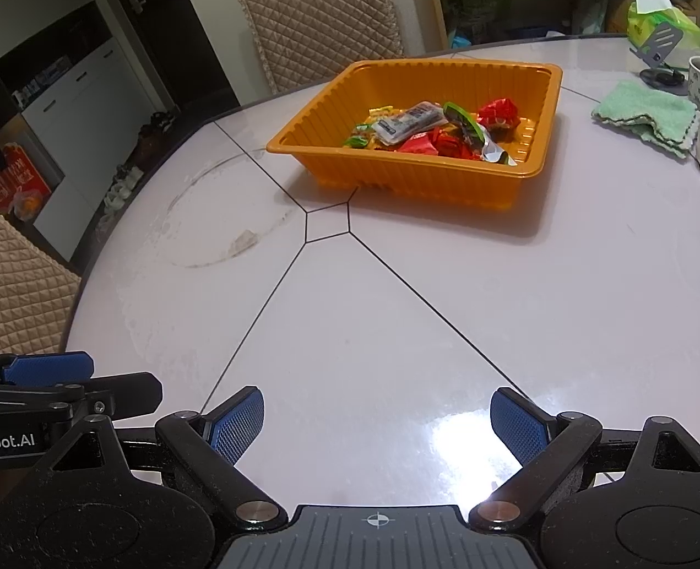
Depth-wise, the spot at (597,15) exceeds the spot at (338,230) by 19.7 inches.
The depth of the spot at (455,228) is 14.2 inches.
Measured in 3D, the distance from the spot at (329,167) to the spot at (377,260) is 4.8 inches.
